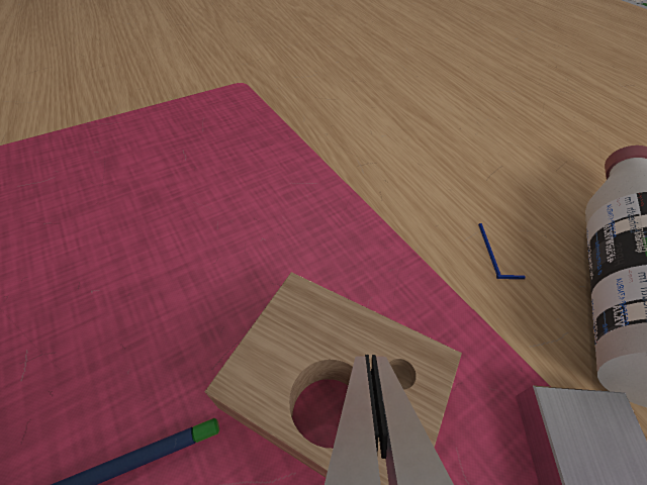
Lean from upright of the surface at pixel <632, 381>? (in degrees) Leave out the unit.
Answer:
0
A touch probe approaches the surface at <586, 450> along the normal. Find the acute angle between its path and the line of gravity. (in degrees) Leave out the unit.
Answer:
0
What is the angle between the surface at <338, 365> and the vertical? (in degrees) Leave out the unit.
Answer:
1
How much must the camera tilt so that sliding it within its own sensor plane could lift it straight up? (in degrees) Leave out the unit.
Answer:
51
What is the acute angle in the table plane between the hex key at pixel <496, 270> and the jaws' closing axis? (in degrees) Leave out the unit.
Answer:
89
